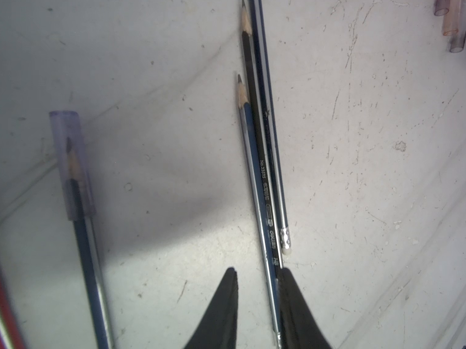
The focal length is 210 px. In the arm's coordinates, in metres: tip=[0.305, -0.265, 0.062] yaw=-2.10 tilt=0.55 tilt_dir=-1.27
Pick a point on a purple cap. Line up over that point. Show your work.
Purple cap: pixel (68, 143)
Where the gripper would land: (235, 240)
Gap right in the picture ≈ -0.080 m
Gap up in the picture ≈ 0.058 m
Picture right, in the arm's axes = (cos(yaw), sin(yaw)) = (cos(-2.10), sin(-2.10)) = (-0.505, -0.863)
Picture up, in the arm's axes = (-sin(yaw), cos(yaw)) = (0.863, -0.505)
Move = gap right · picture right + gap up · picture up = -0.080 · (-0.505, -0.863) + 0.058 · (0.863, -0.505) = (0.090, 0.040) m
Goal = tip + move = (0.305, -0.265) + (0.090, 0.040) = (0.395, -0.225) m
Length of the move = √(0.090² + 0.040²) = 0.098 m
Already lined up (within 0.02 m)? 0.098 ≥ 0.02, so no
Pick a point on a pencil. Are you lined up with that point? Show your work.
Pencil: pixel (246, 116)
Where the gripper would land: (235, 240)
Gap right in the picture ≈ 0.005 m
Gap up in the picture ≈ 0.075 m
Picture right, in the arm's axes = (cos(yaw), sin(yaw)) = (cos(-2.10), sin(-2.10)) = (-0.505, -0.863)
Picture up, in the arm's axes = (-sin(yaw), cos(yaw)) = (0.863, -0.505)
Move = gap right · picture right + gap up · picture up = 0.005 · (-0.505, -0.863) + 0.075 · (0.863, -0.505) = (0.062, -0.042) m
Goal = tip + move = (0.305, -0.265) + (0.062, -0.042) = (0.367, -0.307) m
Length of the move = √(0.062² + (-0.042)²) = 0.075 m
Lined up (within 0.02 m)? 0.075 ≥ 0.02, so no
